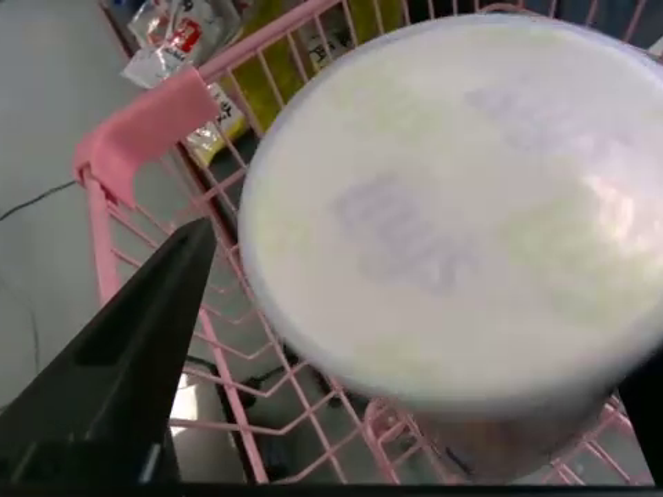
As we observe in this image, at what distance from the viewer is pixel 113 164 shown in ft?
0.794

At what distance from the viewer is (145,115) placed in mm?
244

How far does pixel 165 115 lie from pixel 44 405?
0.208 meters

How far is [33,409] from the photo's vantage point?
0.069 meters

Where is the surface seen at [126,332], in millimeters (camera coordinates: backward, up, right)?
(-88, -16, -39)

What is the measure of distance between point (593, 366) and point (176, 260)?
3.35 inches

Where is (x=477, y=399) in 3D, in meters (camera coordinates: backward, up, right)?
(-0.060, -0.020, 0.020)

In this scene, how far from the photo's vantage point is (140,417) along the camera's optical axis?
0.264 ft

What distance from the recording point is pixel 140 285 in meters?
0.094

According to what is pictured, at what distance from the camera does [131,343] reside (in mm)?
83

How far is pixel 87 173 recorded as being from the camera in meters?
0.228

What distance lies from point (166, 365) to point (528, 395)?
0.069 metres

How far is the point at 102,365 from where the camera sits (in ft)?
0.268

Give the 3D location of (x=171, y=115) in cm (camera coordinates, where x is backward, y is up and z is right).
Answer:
(-25.0, 7.3, -8.7)

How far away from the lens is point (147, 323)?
87 mm
